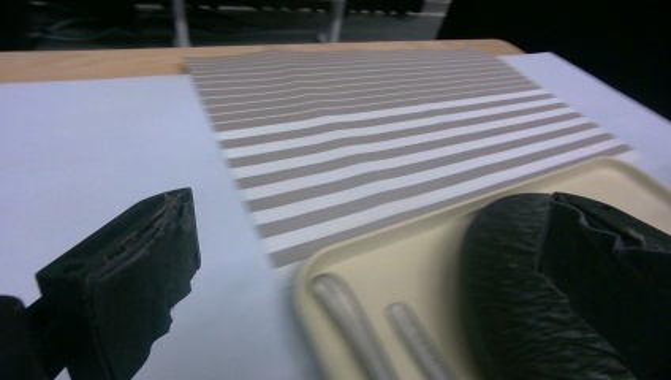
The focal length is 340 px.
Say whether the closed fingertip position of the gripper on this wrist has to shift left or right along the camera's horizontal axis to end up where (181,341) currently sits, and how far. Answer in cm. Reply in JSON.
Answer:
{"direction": "left", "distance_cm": 8.6}

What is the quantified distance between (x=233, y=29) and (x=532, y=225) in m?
1.958

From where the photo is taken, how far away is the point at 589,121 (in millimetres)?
437

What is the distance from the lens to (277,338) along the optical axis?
179mm

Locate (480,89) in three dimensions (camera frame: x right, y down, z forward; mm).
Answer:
(185, -129, 438)

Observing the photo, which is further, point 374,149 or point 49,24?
point 49,24

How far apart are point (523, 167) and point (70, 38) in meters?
1.891

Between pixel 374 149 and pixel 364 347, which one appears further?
pixel 374 149

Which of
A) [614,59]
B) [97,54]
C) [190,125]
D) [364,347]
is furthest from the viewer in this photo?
[614,59]

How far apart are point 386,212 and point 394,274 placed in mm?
54

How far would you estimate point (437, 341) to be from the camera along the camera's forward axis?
191 mm

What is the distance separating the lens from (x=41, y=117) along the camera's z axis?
255mm

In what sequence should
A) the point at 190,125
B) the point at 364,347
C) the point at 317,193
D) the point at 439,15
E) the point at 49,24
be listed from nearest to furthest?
the point at 364,347 → the point at 317,193 → the point at 190,125 → the point at 49,24 → the point at 439,15

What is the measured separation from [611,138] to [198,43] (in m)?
1.735

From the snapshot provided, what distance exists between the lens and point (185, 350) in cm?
16.7

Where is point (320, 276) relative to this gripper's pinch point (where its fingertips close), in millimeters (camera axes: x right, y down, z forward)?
(-18, 42, 86)

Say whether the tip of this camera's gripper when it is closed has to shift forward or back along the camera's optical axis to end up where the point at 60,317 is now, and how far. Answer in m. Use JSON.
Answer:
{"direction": "back", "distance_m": 0.059}

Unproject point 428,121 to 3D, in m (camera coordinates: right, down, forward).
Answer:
(0.096, -0.072, 0.357)

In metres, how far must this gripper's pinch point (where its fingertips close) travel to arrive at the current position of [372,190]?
0.156

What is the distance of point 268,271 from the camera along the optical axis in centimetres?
20.4

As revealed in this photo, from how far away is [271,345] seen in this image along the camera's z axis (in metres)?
0.176

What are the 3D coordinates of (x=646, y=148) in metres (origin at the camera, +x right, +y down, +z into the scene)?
(0.377, -0.052, 0.413)

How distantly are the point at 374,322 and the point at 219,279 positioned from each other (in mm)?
91

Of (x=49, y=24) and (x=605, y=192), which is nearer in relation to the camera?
(x=605, y=192)

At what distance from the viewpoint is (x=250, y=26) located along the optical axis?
6.275ft

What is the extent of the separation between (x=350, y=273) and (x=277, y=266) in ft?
0.146

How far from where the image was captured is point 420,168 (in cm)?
30.0
